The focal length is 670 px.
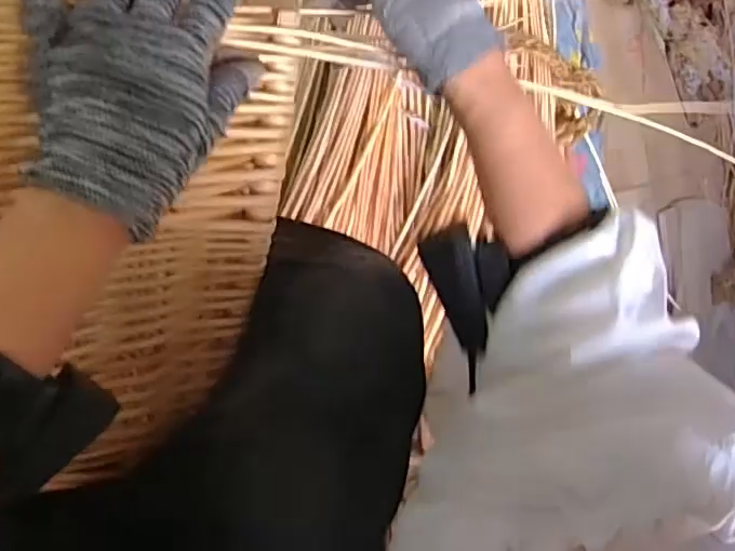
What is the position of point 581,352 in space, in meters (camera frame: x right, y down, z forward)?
(0.106, 0.038, 0.310)

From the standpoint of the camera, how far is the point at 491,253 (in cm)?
35.8

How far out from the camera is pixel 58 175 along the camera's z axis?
248 mm

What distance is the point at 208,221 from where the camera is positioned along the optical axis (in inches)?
14.72

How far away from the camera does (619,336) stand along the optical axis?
0.31 metres

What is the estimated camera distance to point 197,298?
1.278ft

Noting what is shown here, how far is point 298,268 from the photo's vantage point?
1.296ft

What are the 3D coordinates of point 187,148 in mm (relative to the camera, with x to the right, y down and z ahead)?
(-79, -56, 283)

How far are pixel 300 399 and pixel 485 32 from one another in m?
0.22

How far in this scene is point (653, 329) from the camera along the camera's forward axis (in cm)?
31.3

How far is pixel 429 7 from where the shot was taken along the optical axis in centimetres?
31.8

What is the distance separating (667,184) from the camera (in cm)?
143.4

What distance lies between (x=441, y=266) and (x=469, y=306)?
2.6 cm

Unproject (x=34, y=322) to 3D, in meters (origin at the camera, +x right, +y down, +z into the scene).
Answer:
(-0.132, 0.021, 0.244)
